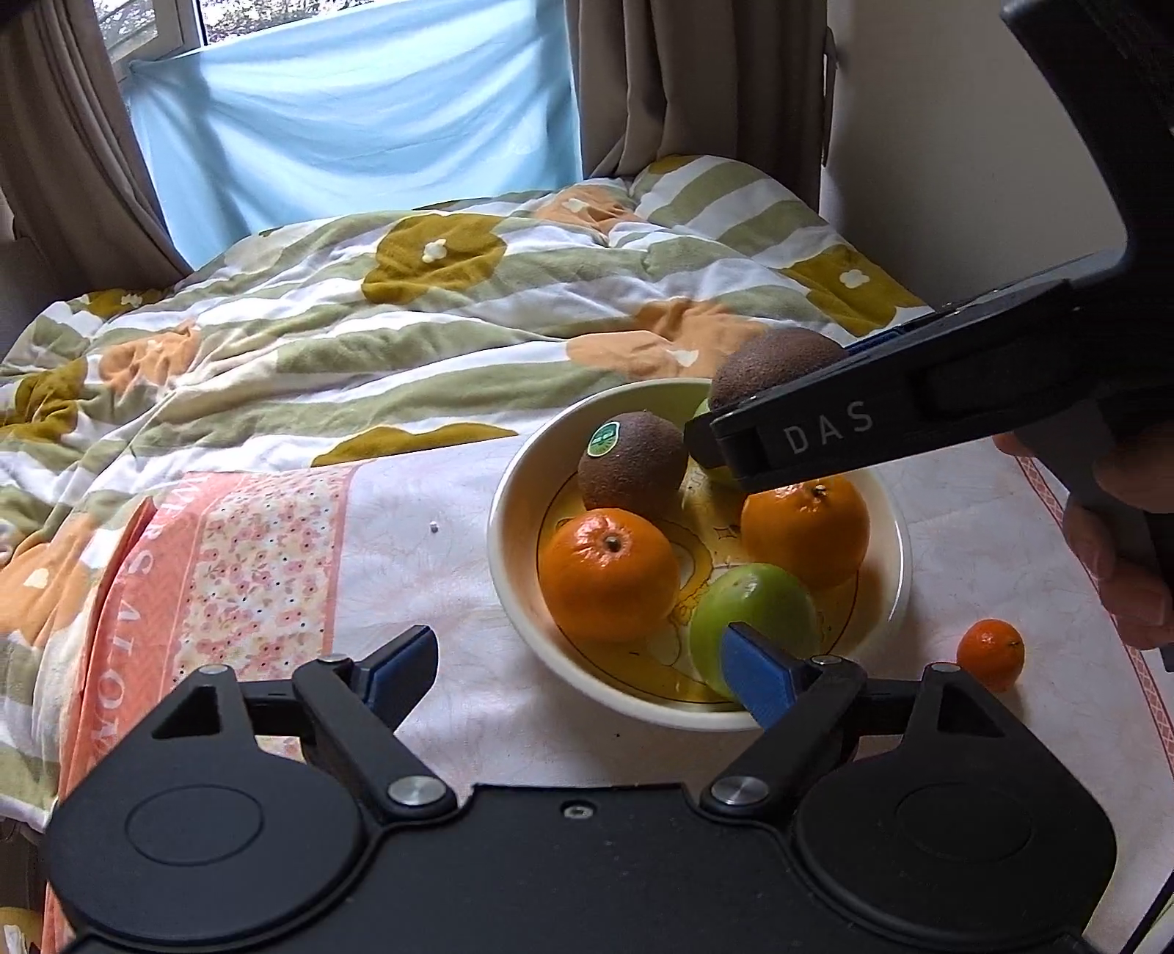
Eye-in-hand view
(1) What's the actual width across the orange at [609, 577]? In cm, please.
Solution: Best guess: 5.6 cm.
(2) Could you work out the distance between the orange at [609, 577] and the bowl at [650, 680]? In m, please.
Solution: I get 0.051 m.
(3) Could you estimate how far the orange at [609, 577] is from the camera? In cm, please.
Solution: Looks like 20.8 cm.
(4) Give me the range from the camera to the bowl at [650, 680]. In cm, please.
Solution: 22.1 cm from the camera.
